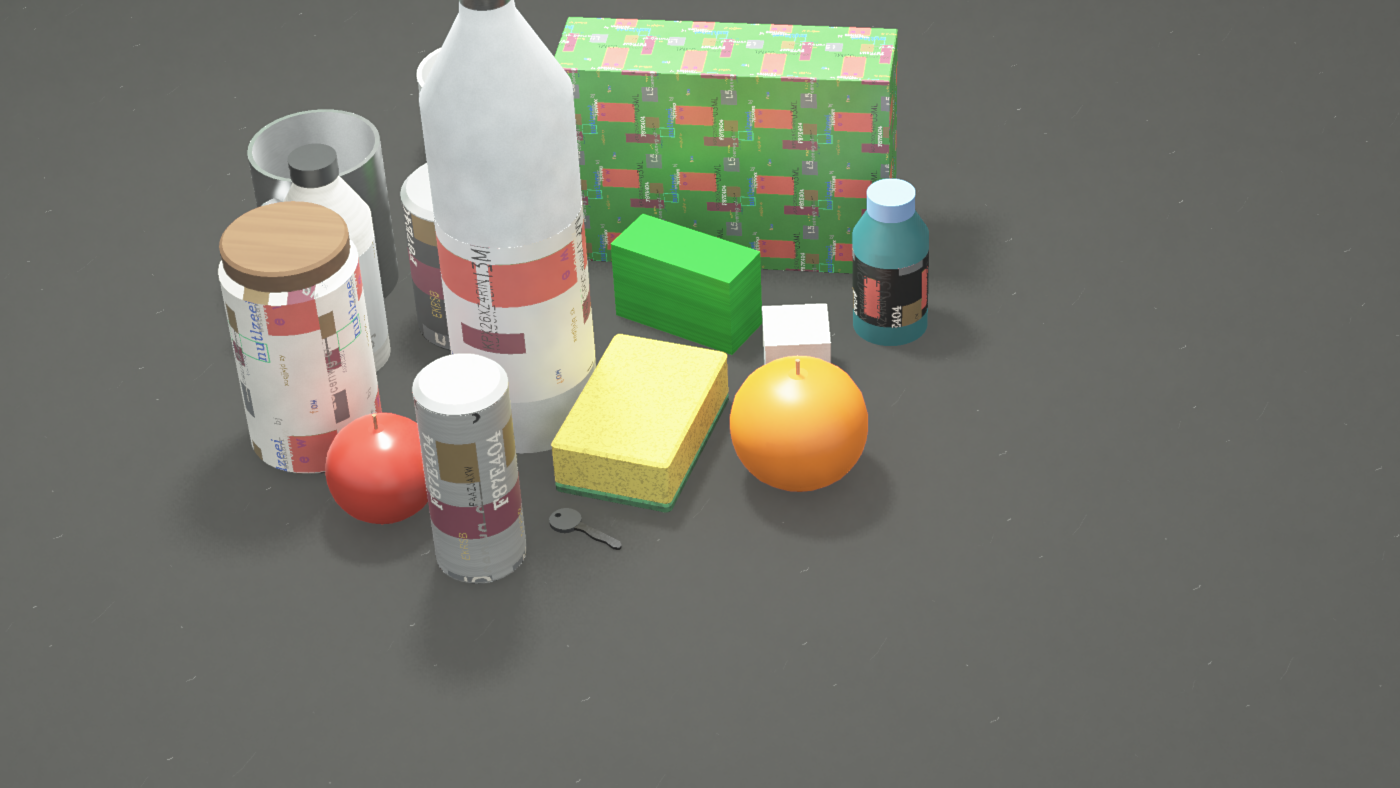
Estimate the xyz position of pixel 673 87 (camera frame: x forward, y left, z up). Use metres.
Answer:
(1.642, 0.017, 0.196)

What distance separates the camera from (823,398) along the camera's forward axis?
1.50 meters

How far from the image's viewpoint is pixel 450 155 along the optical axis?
1457 mm

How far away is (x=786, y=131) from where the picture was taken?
1651mm

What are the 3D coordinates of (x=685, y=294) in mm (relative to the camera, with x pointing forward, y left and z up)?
(1644, 9, 64)

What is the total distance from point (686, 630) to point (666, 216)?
1.164 feet

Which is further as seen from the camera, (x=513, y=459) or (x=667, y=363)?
(x=667, y=363)

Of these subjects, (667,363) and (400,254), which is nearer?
(667,363)

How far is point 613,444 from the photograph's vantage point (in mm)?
1528

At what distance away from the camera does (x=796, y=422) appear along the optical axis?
149.5 centimetres

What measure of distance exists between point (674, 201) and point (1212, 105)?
16.77 inches

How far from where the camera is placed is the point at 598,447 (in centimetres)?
152.7

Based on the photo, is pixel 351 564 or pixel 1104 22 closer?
pixel 351 564

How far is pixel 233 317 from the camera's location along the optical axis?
151.3cm

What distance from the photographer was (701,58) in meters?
1.65

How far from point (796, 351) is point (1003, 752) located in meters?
0.33

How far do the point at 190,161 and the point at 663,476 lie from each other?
0.53m
